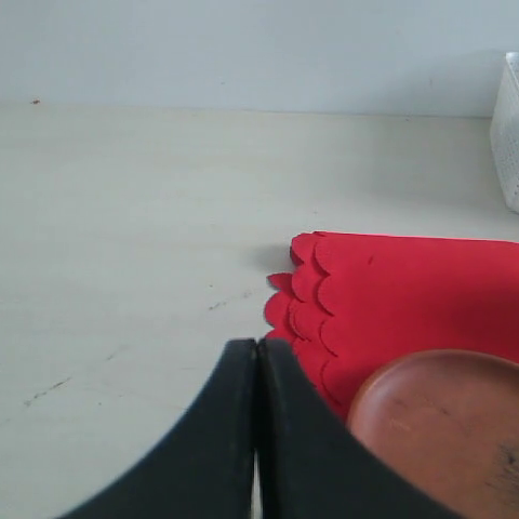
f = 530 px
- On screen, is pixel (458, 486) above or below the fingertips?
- In the image, pixel (458, 486) is below the fingertips.
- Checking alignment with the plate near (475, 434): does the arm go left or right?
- It's right for the plate near (475, 434).
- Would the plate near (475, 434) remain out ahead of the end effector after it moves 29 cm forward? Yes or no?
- No
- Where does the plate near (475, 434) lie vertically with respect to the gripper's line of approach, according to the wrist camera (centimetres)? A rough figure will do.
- Moving 13 cm down aligns it.
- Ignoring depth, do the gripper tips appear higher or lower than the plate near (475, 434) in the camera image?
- The gripper tips are higher in the camera image.
